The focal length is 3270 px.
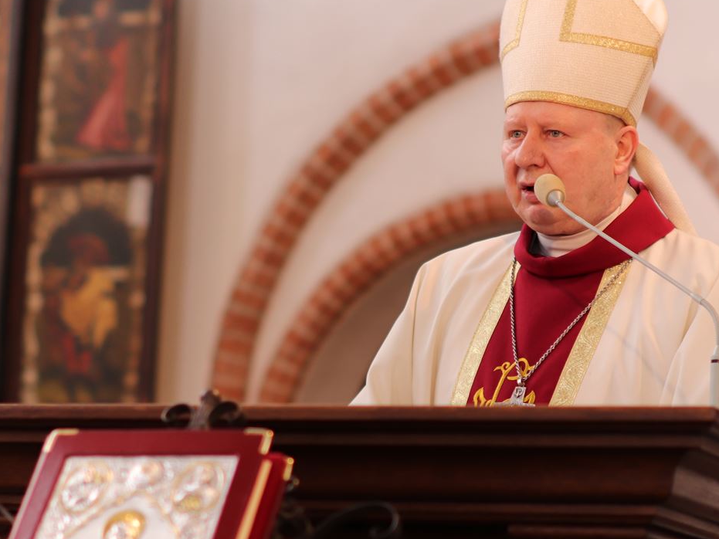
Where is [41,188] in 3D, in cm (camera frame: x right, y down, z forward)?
(-147, -37, 1515)

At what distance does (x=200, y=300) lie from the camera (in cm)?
1497

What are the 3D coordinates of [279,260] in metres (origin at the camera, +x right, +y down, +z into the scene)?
(-0.36, -0.04, 14.76)

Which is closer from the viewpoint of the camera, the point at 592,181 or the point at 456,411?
the point at 456,411

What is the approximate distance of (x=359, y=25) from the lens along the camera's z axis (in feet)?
48.3

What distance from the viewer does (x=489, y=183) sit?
555 inches

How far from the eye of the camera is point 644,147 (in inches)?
236

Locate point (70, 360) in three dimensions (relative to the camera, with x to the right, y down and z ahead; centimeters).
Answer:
(-130, 41, 1474)

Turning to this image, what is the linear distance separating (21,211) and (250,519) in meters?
12.6

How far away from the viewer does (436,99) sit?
1444cm

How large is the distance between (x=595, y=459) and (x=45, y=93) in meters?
12.5

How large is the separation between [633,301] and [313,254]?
31.7 feet

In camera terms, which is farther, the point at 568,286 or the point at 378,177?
the point at 378,177

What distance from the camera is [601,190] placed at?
5398 mm

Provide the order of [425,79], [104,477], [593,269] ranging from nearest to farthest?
[104,477] → [593,269] → [425,79]

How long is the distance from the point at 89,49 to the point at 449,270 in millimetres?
9756

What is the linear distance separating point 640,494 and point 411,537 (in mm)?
392

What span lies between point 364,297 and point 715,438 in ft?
39.1

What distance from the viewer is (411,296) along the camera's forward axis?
18.4ft

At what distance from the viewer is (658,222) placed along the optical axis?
17.7 feet

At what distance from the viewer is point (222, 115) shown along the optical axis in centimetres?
1509

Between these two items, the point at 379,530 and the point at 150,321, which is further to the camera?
the point at 150,321

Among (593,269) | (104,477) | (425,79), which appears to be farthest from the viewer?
(425,79)
